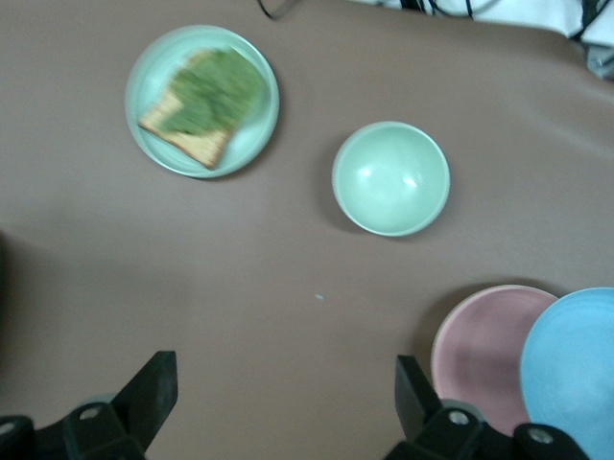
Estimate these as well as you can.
**Question:** Is it more than 20 centimetres from the camera to the spot at (396, 249)?
**Answer:** Yes.

**Question:** Estimate how far from the lens the spot at (56, 96) is. I need it in cm. Digits only.
**Answer:** 52.3

**Question:** Find the distance between the spot at (36, 415) and the camera. I need it in cm. Digits only.
**Answer:** 51.5

**Question:** i need the depth for the spot at (500, 402)
I need it in cm. Digits only.
**Answer:** 46.3

